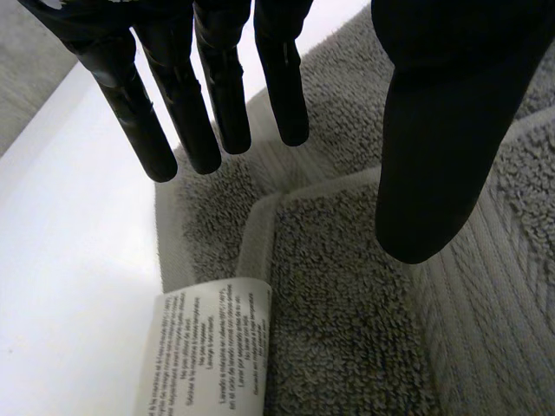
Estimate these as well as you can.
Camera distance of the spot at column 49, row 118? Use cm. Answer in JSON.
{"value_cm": 50}
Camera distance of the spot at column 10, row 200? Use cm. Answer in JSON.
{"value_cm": 42}
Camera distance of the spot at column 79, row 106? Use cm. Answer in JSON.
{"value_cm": 48}
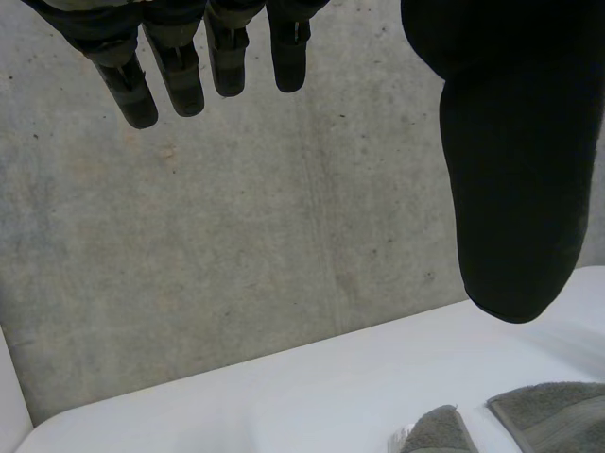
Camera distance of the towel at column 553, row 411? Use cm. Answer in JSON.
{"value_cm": 40}
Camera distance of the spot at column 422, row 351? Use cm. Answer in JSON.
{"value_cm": 65}
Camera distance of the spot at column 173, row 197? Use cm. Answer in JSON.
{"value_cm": 65}
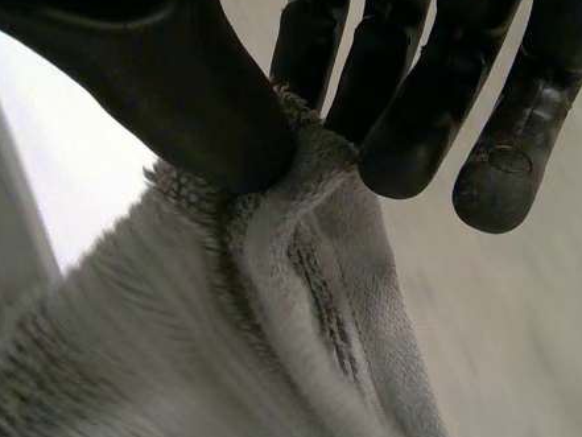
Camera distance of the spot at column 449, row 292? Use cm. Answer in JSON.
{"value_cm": 58}
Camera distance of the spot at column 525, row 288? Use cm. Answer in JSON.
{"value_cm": 54}
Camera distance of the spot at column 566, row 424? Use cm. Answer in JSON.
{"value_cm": 51}
